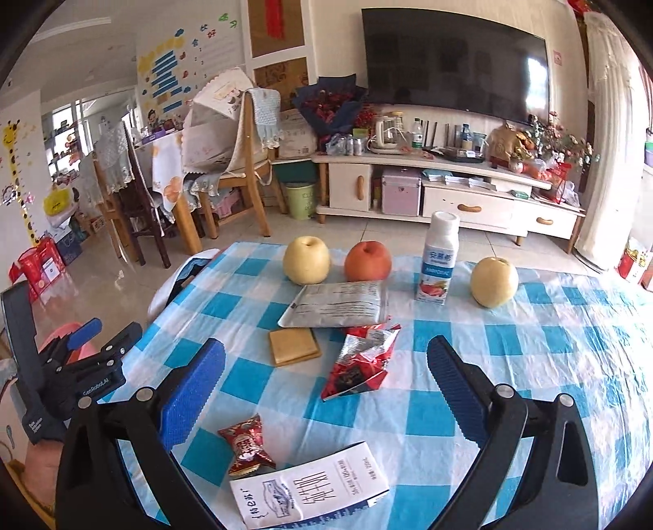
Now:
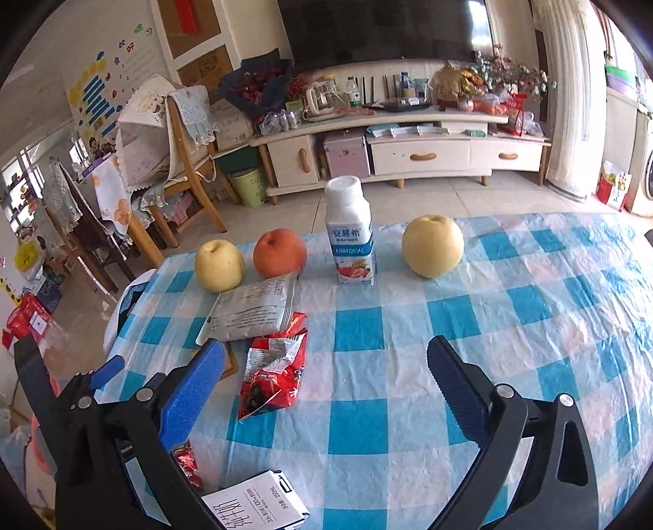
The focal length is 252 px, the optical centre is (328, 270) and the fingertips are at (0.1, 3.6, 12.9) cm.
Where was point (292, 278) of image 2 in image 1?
[383, 284]
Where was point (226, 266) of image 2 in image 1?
[320, 262]
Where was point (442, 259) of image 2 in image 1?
[501, 293]
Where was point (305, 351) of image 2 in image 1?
[393, 345]
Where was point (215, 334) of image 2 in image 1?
[304, 319]
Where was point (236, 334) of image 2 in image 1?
[330, 322]
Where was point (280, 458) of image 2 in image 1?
[360, 436]
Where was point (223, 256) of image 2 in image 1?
[318, 252]
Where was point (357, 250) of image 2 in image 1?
[443, 272]
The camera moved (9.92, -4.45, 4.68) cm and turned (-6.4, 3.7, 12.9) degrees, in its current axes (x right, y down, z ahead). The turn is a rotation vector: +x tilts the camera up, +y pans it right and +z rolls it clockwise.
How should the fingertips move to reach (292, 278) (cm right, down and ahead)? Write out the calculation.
Match in image 1: (383, 284)
Lens distortion: small
With the camera's turn undone = (383, 284) rotated by (6.4, -3.7, -12.9) degrees = (365, 245)
Disparity in x = 365 − 292 = 73 px
Pixels from centre = 365 − 328 = 37 px
Depth = (focal length × move right − pixels from centre × move ahead) / disparity = (252 × 9.92 − 37 × 4.68) / 73 = (2499.84 − 173.16) / 73 = 2326.68 / 73 = 31.9 cm
Right of the camera = (x − centre x) × depth / focal length = (292 − 328) × 31.9 / 252 = -4.6 cm
Down from the camera = (y − centre y) × depth / focal length = (278 − 270) × 31.9 / 252 = 1.0 cm
Offset = (right, down, depth) − fingertips = (-4.6, 1.0, 31.9) − (0.1, 3.6, 12.9) = (-4.7, -2.6, 19.0) cm
Between the fingers? no
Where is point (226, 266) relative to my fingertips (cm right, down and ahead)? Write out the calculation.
Match in image 1: (320, 262)
Lens distortion: too large to triangulate
Estimated depth ≈ 33.7 cm
Right of the camera ≈ -14.4 cm
Down from the camera ≈ -0.5 cm
Offset = (right, down, depth) − fingertips = (-14.4, -0.5, 33.7) − (0.1, 3.6, 12.9) = (-14.5, -4.1, 20.8) cm
Between the fingers? no
